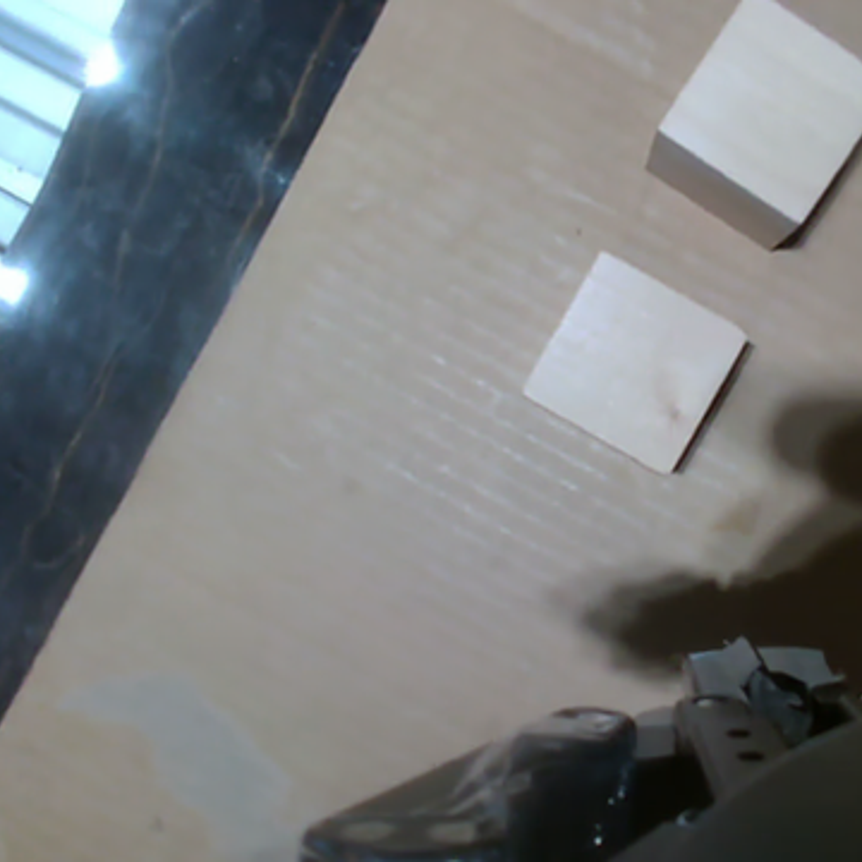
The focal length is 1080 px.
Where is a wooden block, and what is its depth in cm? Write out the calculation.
Location: (781, 96)
Edge pixels: (695, 75), (837, 169)
Size in the image = √((837 - 695)² + (169 - 75)²) = 170 px
Actual size ≈ 4.9 cm
Depth = focal length · actual size / size in the image = 1080 · 4.9 / 170 = 31.1 cm
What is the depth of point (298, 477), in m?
0.373
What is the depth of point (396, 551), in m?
0.372
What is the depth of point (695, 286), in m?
0.367
